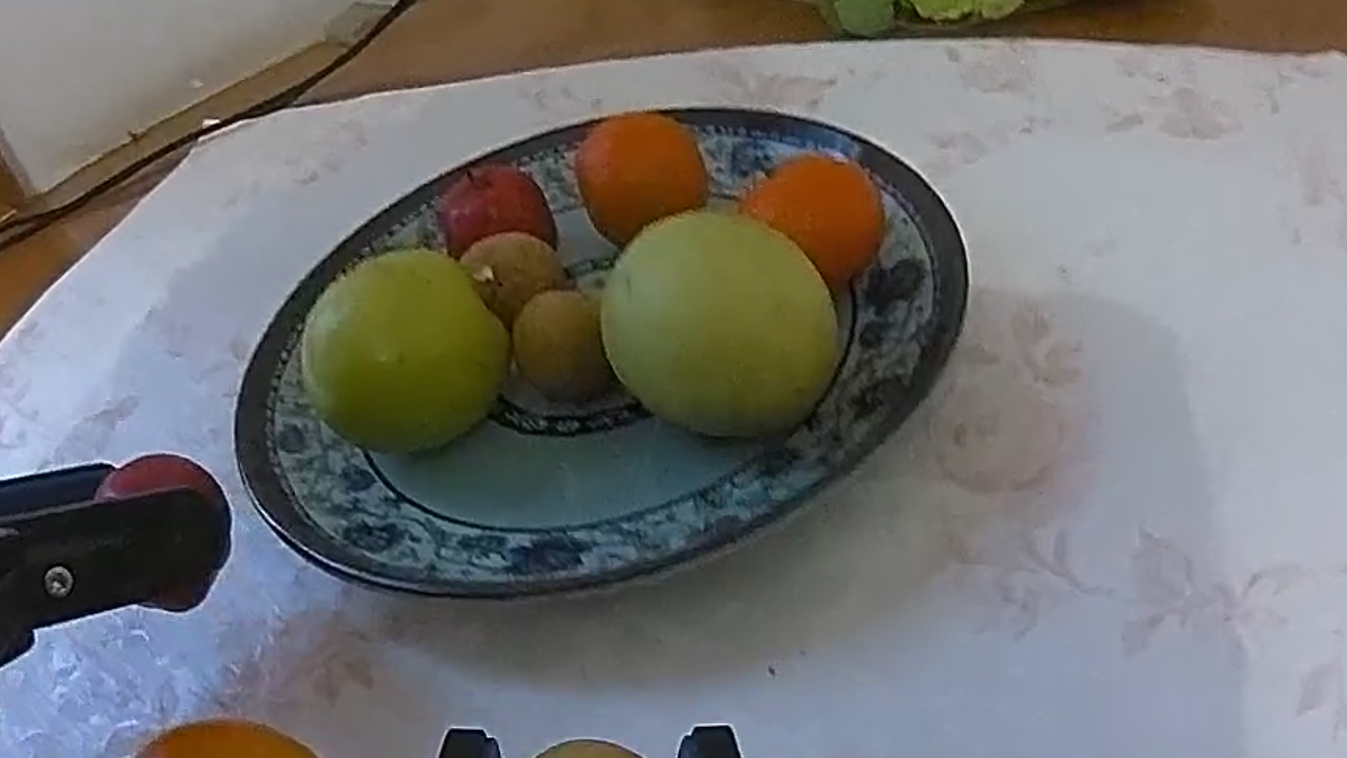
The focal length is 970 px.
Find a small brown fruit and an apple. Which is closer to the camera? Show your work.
Small brown fruit: pixel (562, 358), depth ≈ 20.3 cm
Apple: pixel (483, 203), depth ≈ 23.9 cm
Comparison: 20.3 < 23.9
Closer: small brown fruit
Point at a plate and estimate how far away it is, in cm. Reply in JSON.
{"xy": [544, 499], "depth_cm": 19.9}
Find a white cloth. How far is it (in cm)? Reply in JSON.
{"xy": [1328, 620], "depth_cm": 13.5}
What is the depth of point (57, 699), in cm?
20.4
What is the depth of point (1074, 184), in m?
0.233
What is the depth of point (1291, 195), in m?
0.207
